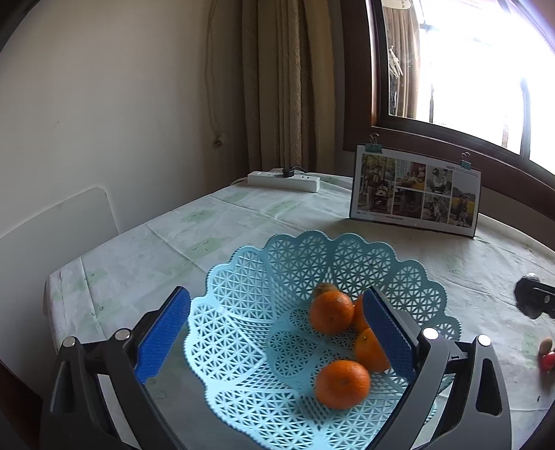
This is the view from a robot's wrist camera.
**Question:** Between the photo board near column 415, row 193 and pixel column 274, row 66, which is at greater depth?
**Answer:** pixel column 274, row 66

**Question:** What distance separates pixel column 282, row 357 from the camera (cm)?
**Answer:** roughly 16.6 cm

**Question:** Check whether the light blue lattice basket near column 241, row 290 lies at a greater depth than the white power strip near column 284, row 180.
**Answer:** nope

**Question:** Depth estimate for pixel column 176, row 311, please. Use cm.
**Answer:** roughly 9.2 cm

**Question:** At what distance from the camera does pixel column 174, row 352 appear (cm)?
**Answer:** roughly 16.2 cm

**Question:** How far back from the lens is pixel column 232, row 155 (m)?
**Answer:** roughly 0.891 m

